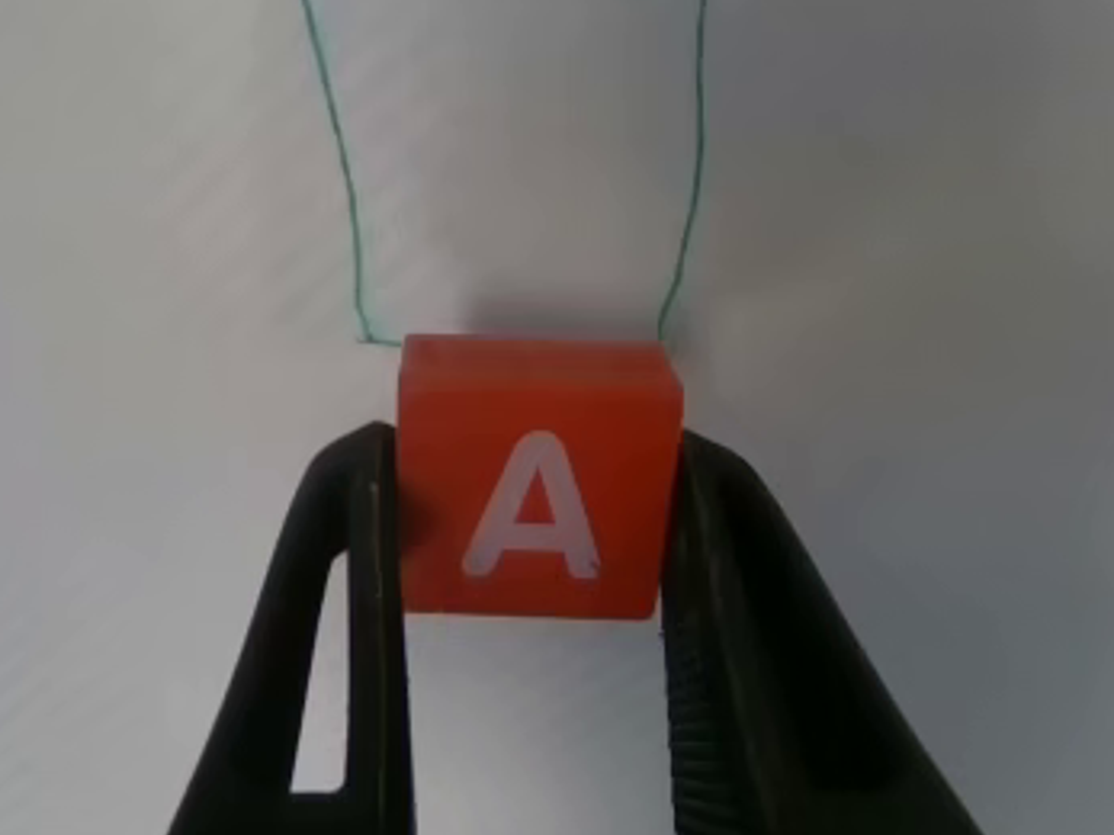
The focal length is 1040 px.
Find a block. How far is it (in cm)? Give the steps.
Location: (534, 422)
Endpoints: (531, 616), (543, 343)
Apparent span = √((543 - 531)² + (616 - 343)²) = 273 px
True span ≈ 3.1 cm
Distance from the camera = focal length · true span / apparent span = 1040 · 3.1 / 273 = 11.8 cm
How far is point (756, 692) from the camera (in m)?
0.085
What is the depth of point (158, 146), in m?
0.136
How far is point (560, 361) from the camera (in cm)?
11.6
